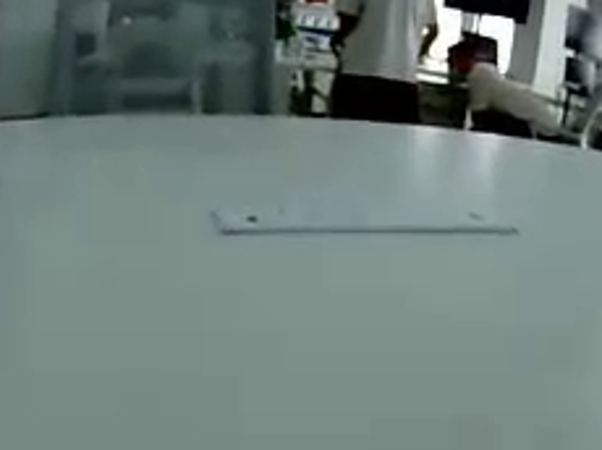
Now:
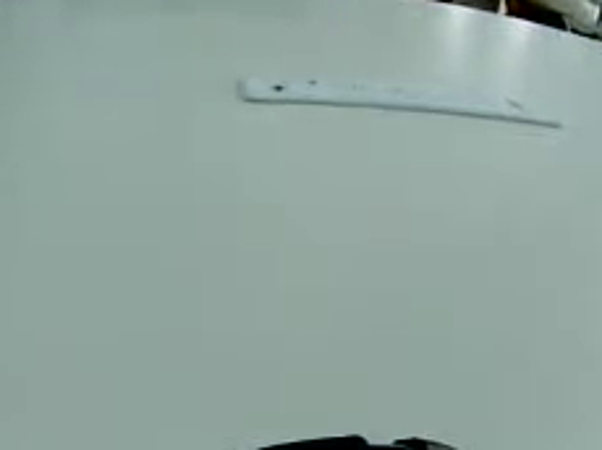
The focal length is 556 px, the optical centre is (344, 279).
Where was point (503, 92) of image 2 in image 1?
[473, 204]
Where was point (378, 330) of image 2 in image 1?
[364, 435]
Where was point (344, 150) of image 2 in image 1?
[322, 272]
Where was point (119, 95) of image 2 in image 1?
[106, 228]
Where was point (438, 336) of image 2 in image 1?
[422, 435]
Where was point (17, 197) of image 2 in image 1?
[14, 323]
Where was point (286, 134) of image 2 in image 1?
[267, 261]
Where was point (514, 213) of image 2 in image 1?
[489, 316]
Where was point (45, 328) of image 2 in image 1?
[48, 443]
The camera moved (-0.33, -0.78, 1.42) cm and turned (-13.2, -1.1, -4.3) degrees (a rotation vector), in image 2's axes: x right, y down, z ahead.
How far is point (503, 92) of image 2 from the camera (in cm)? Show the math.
Match in image 1: (473, 204)
Lens distortion: too large to triangulate
Depth by eye: about 49.8 cm
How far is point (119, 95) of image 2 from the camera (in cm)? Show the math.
Match in image 1: (106, 228)
Lens distortion: too large to triangulate
Depth by eye: about 35.7 cm
